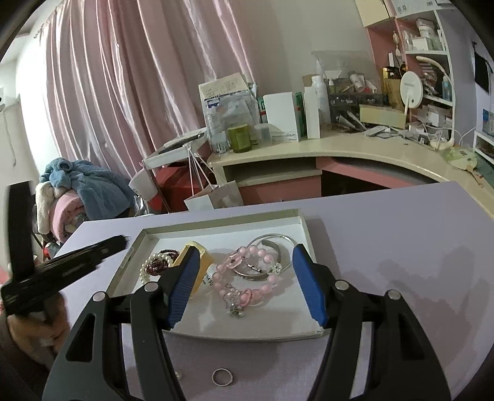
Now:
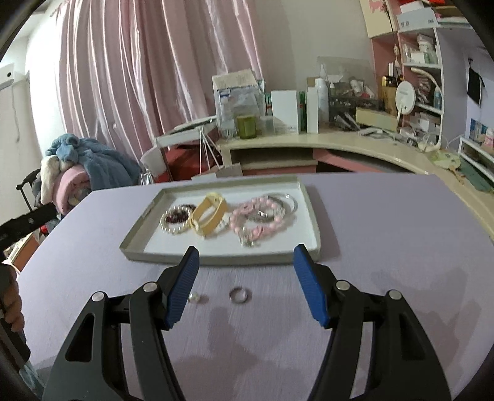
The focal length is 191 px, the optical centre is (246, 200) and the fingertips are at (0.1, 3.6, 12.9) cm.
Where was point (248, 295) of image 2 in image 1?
[234, 378]
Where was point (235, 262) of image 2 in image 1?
[220, 339]
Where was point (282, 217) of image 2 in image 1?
[278, 272]
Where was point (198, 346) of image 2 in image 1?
out of view
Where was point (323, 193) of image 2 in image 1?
[328, 223]
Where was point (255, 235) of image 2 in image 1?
[244, 301]
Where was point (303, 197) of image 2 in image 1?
[304, 235]
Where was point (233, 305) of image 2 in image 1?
[218, 387]
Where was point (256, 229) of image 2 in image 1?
[244, 294]
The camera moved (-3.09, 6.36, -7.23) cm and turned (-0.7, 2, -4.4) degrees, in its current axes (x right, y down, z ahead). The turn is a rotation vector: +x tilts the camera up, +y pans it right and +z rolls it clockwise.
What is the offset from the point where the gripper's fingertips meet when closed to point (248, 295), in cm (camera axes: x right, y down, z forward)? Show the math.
Same point in image 1: (234, 378)
Lens distortion: too large to triangulate
Depth ≈ 19.9 cm
Right of the camera ≈ 0.2 cm
Down from the camera ≈ 10.9 cm
Offset = (right, down, depth) − fingertips = (0.2, 10.9, 19.9) − (0.1, 3.6, 12.9) = (0.1, 7.3, 7.0) cm
If I closed now, would that point be between the fingertips? no
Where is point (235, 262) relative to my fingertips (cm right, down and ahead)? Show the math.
Same point in image 1: (220, 339)
Lens distortion: too large to triangulate
Depth ≈ 22.9 cm
Right of the camera ≈ -1.4 cm
Down from the camera ≈ 7.8 cm
Offset = (right, down, depth) − fingertips = (-1.4, 7.8, 22.9) − (0.1, 3.6, 12.9) = (-1.5, 4.2, 10.0) cm
If I closed now, would that point be between the fingertips? no
